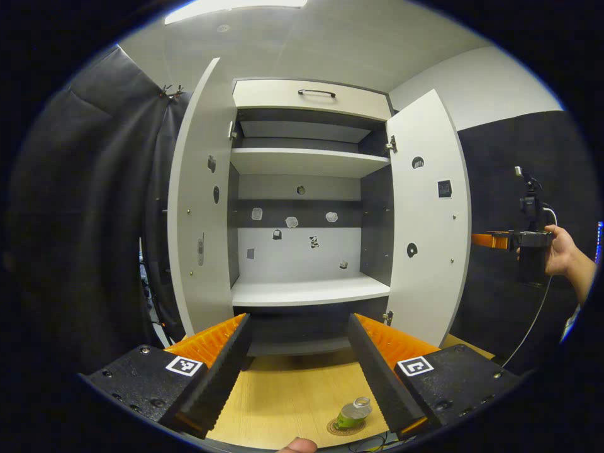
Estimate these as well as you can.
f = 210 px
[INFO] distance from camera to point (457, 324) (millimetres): 771
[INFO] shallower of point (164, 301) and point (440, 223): point (440, 223)
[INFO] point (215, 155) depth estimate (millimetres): 354
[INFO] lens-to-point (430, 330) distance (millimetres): 321
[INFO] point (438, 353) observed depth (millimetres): 61
